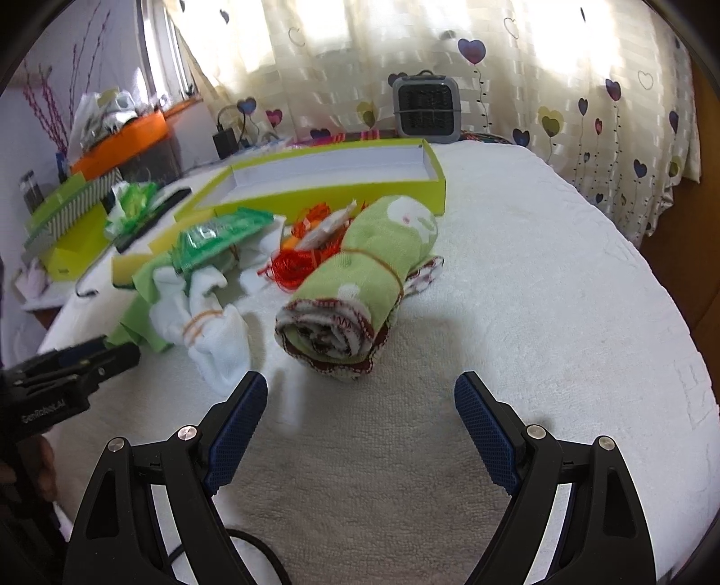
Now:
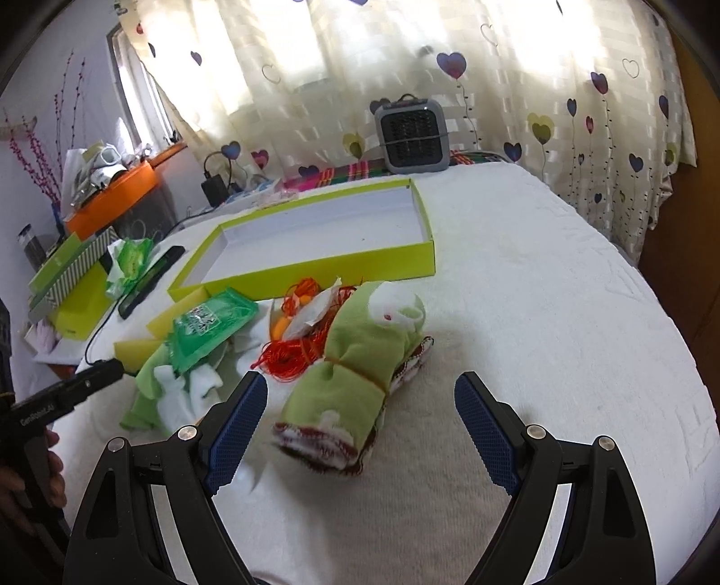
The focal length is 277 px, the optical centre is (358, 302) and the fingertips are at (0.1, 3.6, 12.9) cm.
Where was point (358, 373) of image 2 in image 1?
[377, 261]
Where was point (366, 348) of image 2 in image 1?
[385, 240]
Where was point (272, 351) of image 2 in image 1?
[281, 259]
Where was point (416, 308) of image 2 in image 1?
[431, 222]
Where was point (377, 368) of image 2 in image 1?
[395, 259]
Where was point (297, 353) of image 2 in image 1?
[307, 264]
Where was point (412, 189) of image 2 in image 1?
[424, 147]
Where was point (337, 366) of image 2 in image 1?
[356, 254]
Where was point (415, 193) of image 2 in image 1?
[427, 149]
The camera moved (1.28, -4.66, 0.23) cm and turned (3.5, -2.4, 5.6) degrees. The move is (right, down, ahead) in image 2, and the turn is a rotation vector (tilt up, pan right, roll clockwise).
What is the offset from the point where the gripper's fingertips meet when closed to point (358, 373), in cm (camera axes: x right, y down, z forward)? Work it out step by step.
Match in image 1: (377, 261)
Lens distortion: small
Without the rotation = (377, 261) rotated by (-3.5, 2.4, -5.6) degrees = (385, 276)
Parallax in y = 276 - 373 = -97 px
Pixels from centre = 276 - 302 = -26 px
Depth = (focal length · move down - pixels from centre · move ahead) / parallax = (277 · (-4.66) - (-26) · 0.23) / (-97) = (-1290.82 - (-5.98)) / (-97) = -1284.84 / (-97) = 13.2 cm
Right of the camera = (x - centre x) · depth / focal length = (358 - 358) · 13.2 / 277 = 0.0 cm
Down from the camera = (y - centre y) · depth / focal length = (373 - 302) · 13.2 / 277 = 3.4 cm
From the fingertips = (right, down, depth) - fingertips = (0.0, 3.4, 13.2) - (0.1, 3.6, 12.9) = (-0.1, -0.2, 0.3) cm
If I closed now, would that point be between the fingertips? yes
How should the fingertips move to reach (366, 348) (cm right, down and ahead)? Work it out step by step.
Match in image 1: (385, 240)
Lens distortion: small
Without the rotation = (385, 240) rotated by (-3.5, 2.4, -5.6) degrees = (391, 254)
Parallax in y = 254 - 348 = -94 px
Pixels from centre = 254 - 302 = -48 px
Depth = (focal length · move down - pixels from centre · move ahead) / parallax = (277 · (-4.66) - (-48) · 0.23) / (-94) = (-1290.82 - (-11.04)) / (-94) = -1279.78 / (-94) = 13.6 cm
Right of the camera = (x - centre x) · depth / focal length = (366 - 358) · 13.6 / 277 = 0.4 cm
Down from the camera = (y - centre y) · depth / focal length = (348 - 302) · 13.6 / 277 = 2.3 cm
From the fingertips = (right, down, depth) - fingertips = (0.4, 2.3, 13.6) - (0.1, 3.6, 12.9) = (0.3, -1.3, 0.7) cm
If I closed now, would that point be between the fingertips? maybe
